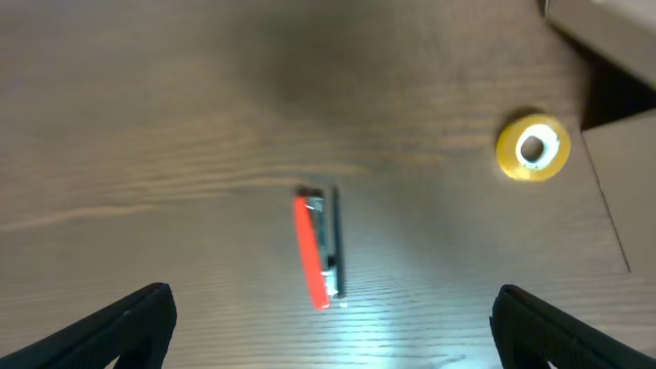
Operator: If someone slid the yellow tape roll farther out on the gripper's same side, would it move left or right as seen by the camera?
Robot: Right
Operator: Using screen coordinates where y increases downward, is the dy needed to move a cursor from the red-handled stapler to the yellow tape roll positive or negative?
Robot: Negative
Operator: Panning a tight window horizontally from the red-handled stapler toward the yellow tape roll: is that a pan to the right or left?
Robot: Right
